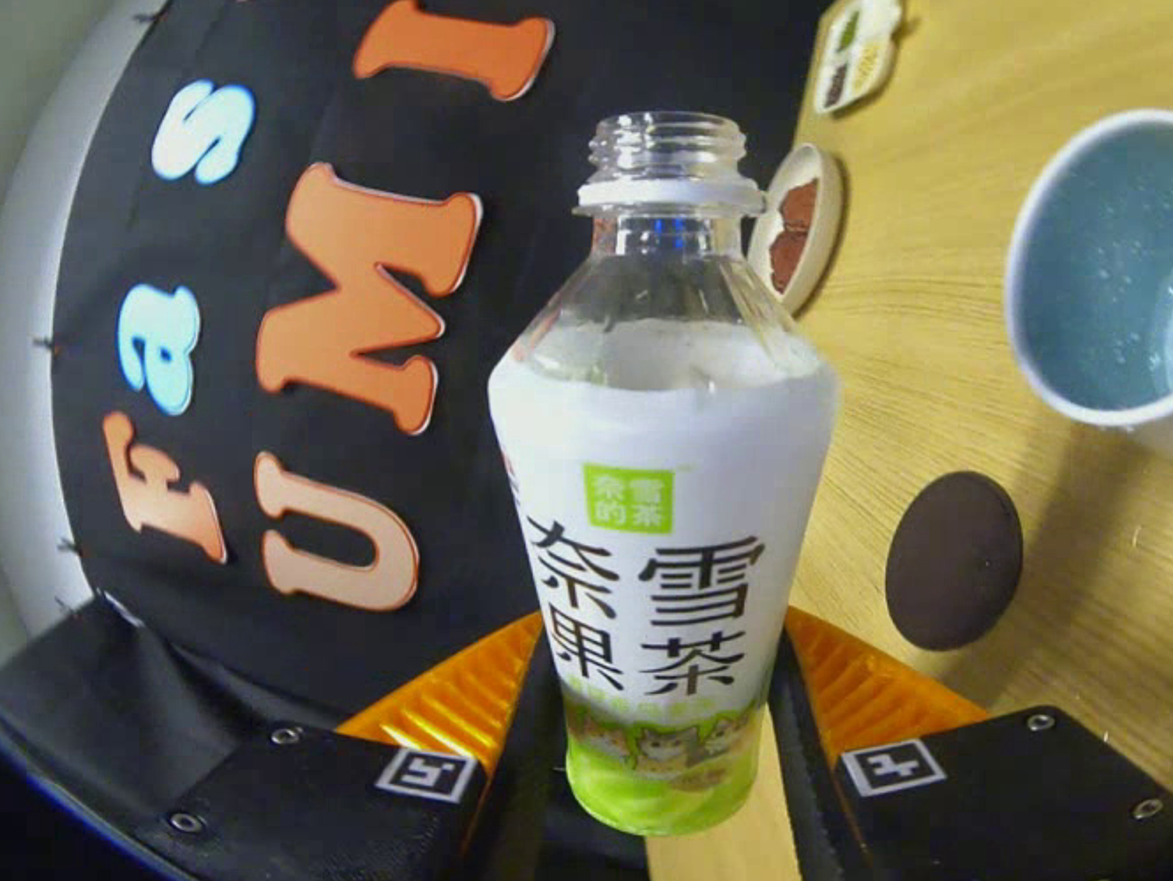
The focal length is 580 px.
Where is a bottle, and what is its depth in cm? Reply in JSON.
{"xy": [664, 486], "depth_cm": 7.9}
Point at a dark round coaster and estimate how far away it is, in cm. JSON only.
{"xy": [956, 560], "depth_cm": 22.0}
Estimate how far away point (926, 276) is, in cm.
32.3
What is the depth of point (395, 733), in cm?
7.8
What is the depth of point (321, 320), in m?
0.670
